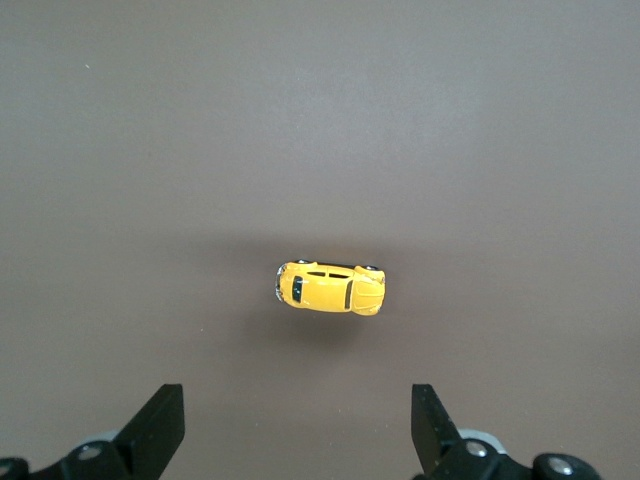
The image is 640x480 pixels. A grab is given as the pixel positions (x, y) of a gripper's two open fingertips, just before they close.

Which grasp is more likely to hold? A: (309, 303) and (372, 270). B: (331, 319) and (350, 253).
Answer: B

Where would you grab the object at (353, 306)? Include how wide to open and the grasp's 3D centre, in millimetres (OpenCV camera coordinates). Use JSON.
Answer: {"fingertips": [[325, 314], [334, 255]], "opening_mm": 62, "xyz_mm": [7, 42, 395]}

